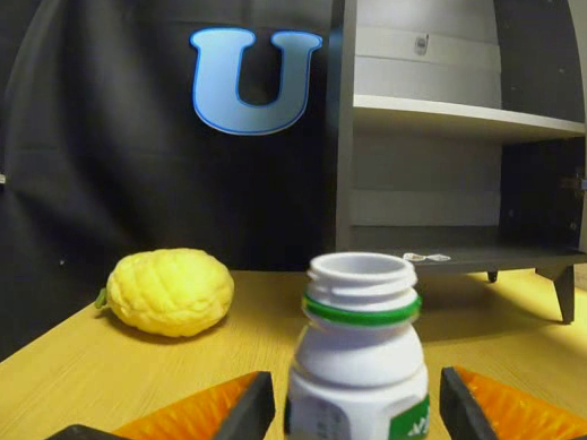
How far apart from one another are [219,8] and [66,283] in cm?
88.0

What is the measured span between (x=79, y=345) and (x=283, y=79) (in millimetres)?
737

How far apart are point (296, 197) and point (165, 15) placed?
25.00 inches

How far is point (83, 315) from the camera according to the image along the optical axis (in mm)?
499

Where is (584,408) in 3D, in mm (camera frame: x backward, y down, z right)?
(-231, 231, 282)

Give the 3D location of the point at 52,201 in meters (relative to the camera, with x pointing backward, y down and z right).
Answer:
(-0.766, -0.042, -0.614)

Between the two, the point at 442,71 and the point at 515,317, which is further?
the point at 442,71

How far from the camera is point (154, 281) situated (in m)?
0.449

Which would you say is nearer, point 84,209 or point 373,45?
point 373,45

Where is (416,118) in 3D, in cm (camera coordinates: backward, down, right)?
(-42.5, -14.8, 15.4)

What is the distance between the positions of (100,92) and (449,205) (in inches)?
33.79

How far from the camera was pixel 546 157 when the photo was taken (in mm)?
486

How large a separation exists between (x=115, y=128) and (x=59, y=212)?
0.275 meters

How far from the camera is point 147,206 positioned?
31.72 inches

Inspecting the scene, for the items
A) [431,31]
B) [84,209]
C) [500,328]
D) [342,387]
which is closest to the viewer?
[342,387]

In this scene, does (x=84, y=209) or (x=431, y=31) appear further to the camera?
(x=84, y=209)

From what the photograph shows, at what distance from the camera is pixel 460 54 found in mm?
622

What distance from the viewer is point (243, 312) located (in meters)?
0.582

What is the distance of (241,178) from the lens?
81.6cm

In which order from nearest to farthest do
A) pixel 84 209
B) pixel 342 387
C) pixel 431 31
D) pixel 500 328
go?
pixel 342 387 < pixel 500 328 < pixel 431 31 < pixel 84 209

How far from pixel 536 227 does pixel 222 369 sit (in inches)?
21.67

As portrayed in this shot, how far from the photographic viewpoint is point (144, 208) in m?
0.805

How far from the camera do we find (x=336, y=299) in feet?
0.328
